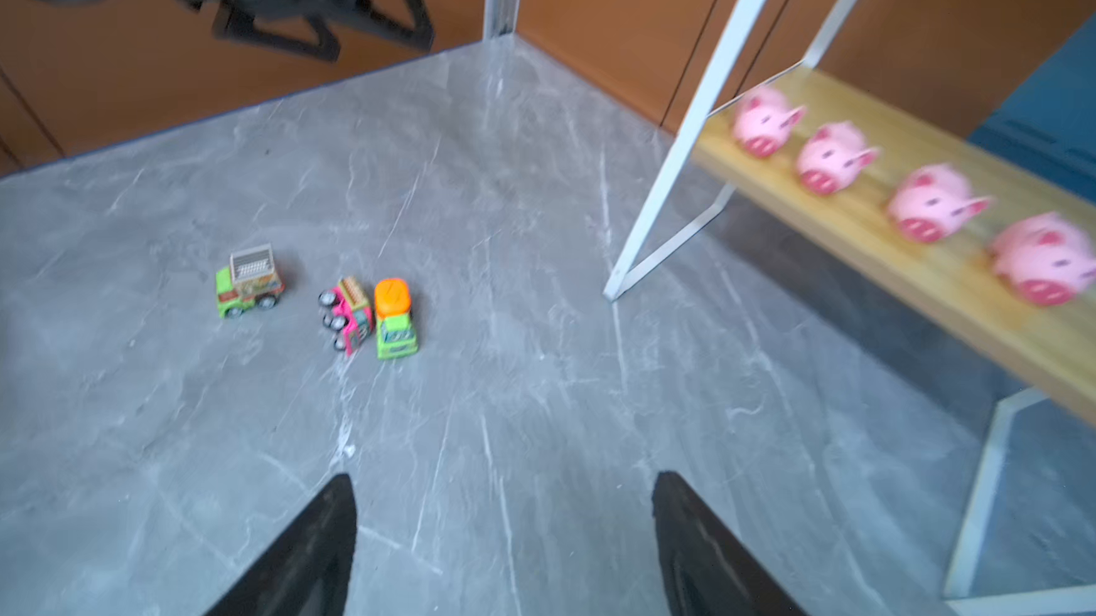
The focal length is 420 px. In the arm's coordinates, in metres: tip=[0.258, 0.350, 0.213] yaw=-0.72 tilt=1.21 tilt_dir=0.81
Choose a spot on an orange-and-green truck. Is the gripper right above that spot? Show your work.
Orange-and-green truck: pixel (395, 328)
Where the gripper would land: (463, 596)
Error right in the picture ≈ -0.058 m
Error up in the picture ≈ 0.145 m
Picture right, in the arm's axes = (cos(yaw), sin(yaw)) = (cos(-0.72), sin(-0.72)) = (0.752, -0.659)
Picture up, in the arm's axes = (-sin(yaw), cos(yaw)) = (0.659, 0.752)
Move = error right × picture right + error up × picture up = -0.058 × (0.752, -0.659) + 0.145 × (0.659, 0.752) = (0.052, 0.147) m
New position = tip + move = (0.258, 0.350) + (0.052, 0.147) = (0.310, 0.497) m
Distance to move = √(0.052² + 0.147²) = 0.156 m
Lined up (within 0.02 m)? 0.156 ≥ 0.02, so no
